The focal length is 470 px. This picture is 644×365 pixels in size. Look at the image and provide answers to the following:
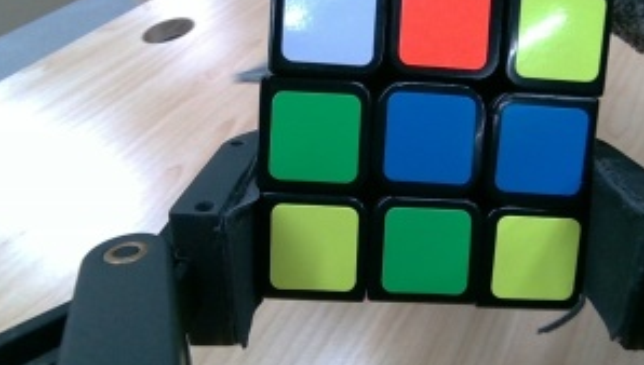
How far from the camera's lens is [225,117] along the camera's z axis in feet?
1.080

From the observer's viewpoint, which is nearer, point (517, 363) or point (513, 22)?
point (513, 22)

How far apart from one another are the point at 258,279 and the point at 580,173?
0.063m

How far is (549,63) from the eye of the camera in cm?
8.0

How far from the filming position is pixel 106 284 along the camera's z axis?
67 millimetres

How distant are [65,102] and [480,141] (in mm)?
383

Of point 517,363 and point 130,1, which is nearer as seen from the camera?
point 517,363

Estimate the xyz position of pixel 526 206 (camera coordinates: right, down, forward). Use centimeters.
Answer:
(3.8, 0.4, 8.4)

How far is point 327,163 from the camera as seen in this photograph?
85 millimetres

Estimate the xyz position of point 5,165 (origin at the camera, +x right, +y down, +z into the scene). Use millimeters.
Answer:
(-214, -12, 337)

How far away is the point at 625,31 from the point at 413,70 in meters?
0.082

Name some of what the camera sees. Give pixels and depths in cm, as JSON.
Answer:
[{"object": "cube", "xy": [431, 128], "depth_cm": 8.3}]

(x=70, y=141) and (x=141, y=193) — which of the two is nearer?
(x=141, y=193)

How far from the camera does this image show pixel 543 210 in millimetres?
84

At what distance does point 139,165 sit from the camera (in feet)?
1.014

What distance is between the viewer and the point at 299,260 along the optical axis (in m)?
0.088

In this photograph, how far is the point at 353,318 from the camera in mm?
203

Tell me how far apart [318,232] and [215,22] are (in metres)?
0.405
